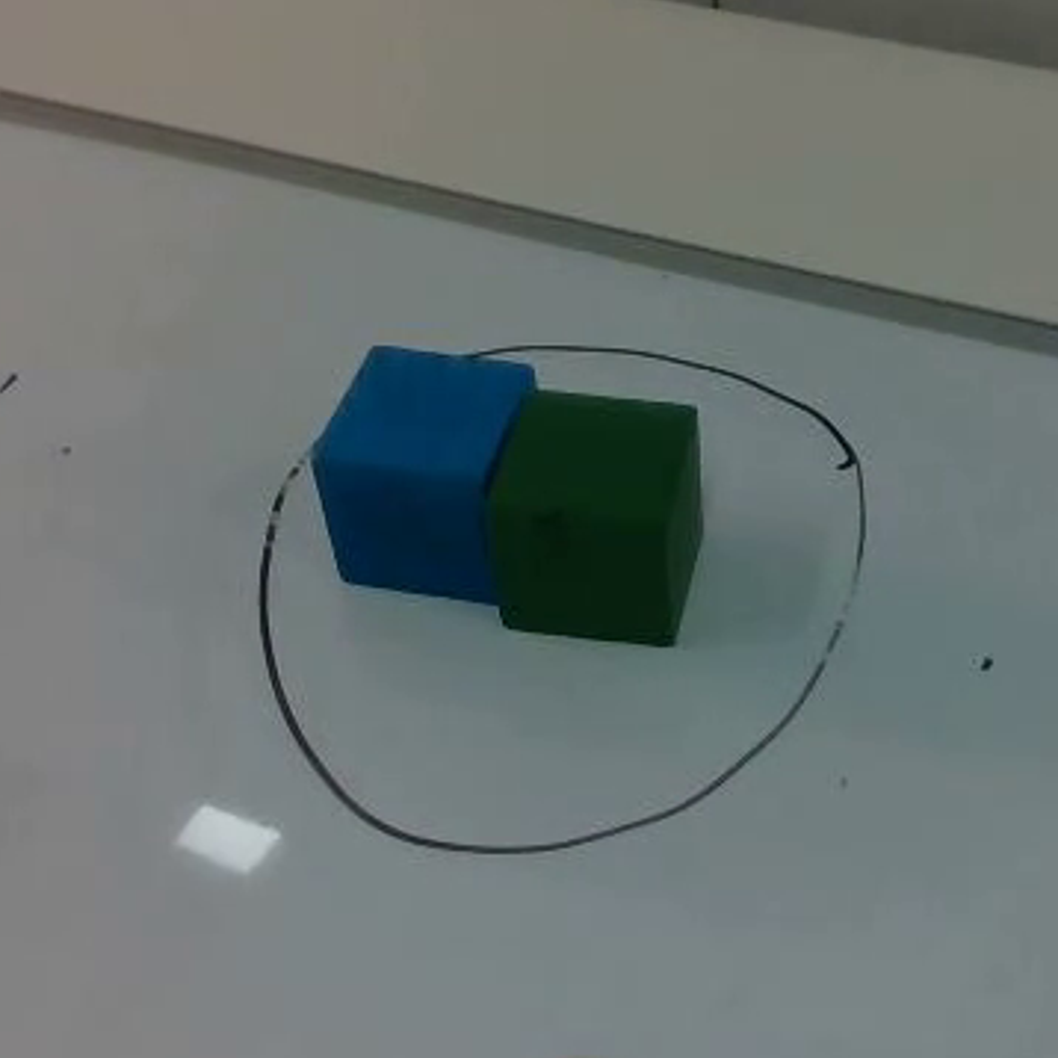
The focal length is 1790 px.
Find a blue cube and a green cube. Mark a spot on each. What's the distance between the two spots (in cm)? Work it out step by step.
Blue cube: at (409, 444), depth ~ 48.8 cm
Green cube: at (595, 503), depth ~ 47.1 cm
Offset in the image plane ~ 5.5 cm
Depth offset = 48.8 - 47.1 = 1.7 cm
Straight-line distance = sqrt(offset in the image plane**2 + depth offset**2) = sqrt(5.5**2 + 1.7**2) = 5.8 cm
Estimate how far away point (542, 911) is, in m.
0.45
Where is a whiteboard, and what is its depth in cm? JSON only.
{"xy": [1000, 1006], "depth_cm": 42.8}
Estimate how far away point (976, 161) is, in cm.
67.7
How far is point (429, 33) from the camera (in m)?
0.75
